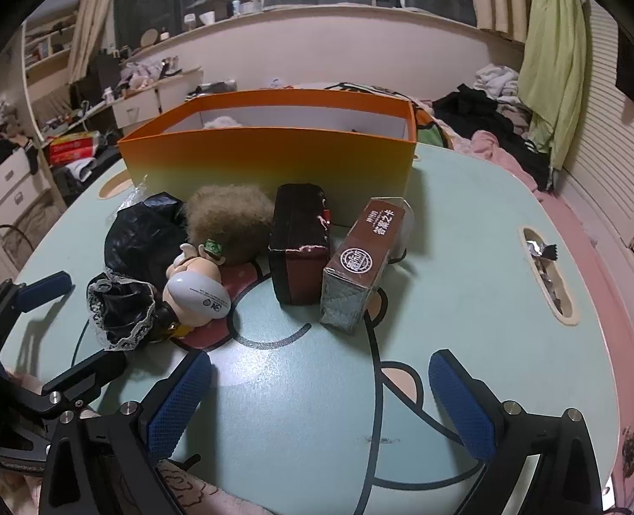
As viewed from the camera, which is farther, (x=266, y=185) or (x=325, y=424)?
(x=266, y=185)

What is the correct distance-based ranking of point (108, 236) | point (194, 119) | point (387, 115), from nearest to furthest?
1. point (108, 236)
2. point (387, 115)
3. point (194, 119)

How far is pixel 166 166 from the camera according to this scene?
170 mm

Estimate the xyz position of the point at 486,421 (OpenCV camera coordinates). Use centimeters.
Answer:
(4.9, 4.6, 5.2)

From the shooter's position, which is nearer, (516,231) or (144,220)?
(144,220)

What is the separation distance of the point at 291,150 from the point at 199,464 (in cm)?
17.1

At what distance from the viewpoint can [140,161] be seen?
17.2 centimetres

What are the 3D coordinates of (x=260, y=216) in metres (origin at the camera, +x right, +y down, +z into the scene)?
(-0.030, -0.022, 0.136)

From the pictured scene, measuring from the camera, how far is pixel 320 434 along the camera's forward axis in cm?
9.1

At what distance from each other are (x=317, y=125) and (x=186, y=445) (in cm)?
28.1

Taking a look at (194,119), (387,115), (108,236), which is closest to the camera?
(108,236)

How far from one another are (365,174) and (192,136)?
116mm

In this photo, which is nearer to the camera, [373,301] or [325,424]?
[325,424]

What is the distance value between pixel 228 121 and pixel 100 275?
217 millimetres

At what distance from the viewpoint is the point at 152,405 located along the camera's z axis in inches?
2.42

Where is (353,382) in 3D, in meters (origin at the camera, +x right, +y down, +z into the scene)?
(0.016, 0.056, 0.107)

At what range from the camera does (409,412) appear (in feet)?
0.31

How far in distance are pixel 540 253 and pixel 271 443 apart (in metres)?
0.24

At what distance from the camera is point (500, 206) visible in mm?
209

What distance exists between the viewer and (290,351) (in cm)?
11.8

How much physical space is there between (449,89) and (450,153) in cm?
120.3

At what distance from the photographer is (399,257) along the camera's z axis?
0.518ft

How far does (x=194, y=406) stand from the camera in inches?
3.33
